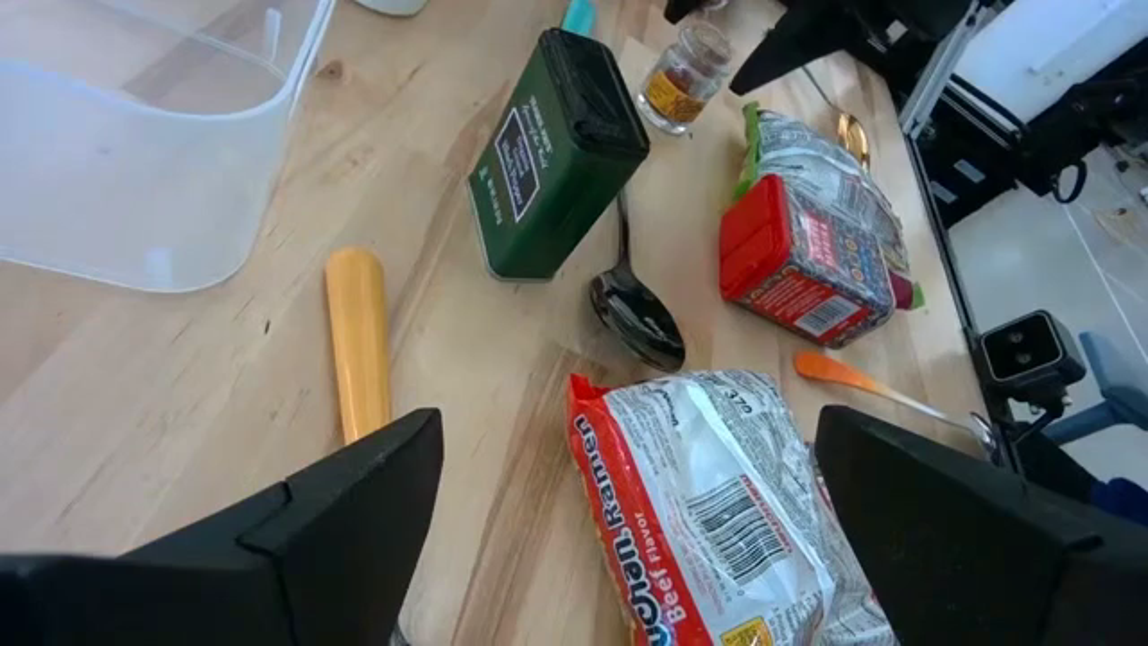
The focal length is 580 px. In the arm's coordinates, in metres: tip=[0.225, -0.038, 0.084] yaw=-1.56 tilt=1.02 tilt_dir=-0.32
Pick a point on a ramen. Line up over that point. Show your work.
Ramen: pixel (709, 512)
Going straight down, the gripper lands at: (458, 548)
Gap right in the picture ≈ 0.070 m
Gap up in the picture ≈ 0.010 m
Picture right, in the arm's axes = (cos(yaw), sin(yaw)) = (cos(-1.56), sin(-1.56)) = (0.011, -1.000)
Picture up, in the arm's axes = (-sin(yaw), cos(yaw)) = (1.000, 0.011)
Move = gap right × picture right + gap up × picture up = 0.070 × (0.011, -1.000) + 0.010 × (1.000, 0.011) = (0.011, -0.070) m
Target = tip + move = (0.225, -0.038) + (0.011, -0.070) = (0.236, -0.108) m
Distance to move = √(0.011² + (-0.070)²) = 0.071 m
Already lined up (within 0.02 m)? 0.071 ≥ 0.02, so no
